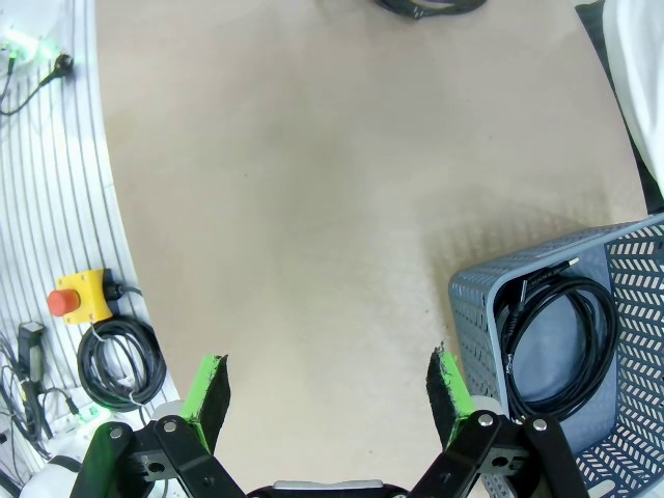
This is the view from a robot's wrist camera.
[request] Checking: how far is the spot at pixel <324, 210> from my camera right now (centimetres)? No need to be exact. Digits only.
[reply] 35
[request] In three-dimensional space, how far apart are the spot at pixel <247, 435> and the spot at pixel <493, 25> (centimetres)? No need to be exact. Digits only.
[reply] 53
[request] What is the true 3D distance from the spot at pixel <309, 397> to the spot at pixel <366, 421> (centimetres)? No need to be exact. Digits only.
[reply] 7
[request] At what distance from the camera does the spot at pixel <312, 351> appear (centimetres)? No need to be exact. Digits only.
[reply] 36
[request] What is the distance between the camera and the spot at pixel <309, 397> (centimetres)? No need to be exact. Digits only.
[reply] 37
